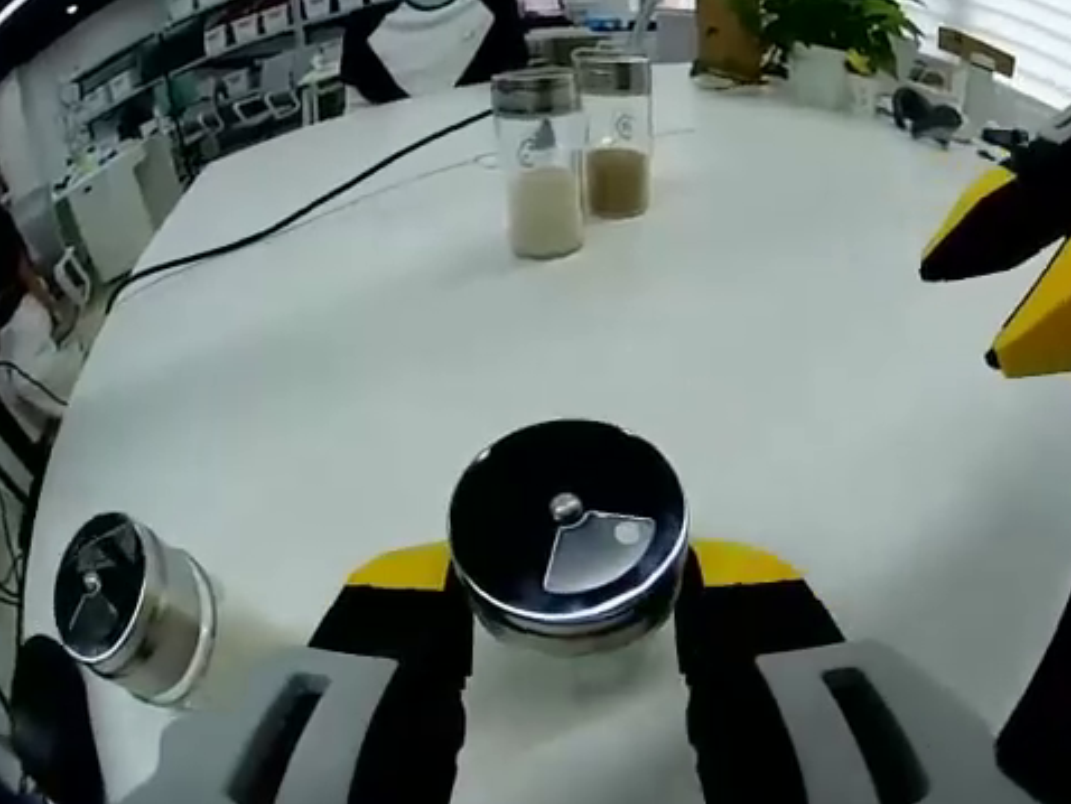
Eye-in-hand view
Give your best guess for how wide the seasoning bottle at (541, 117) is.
5.0 cm.
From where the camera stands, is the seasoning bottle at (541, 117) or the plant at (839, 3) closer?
The seasoning bottle.
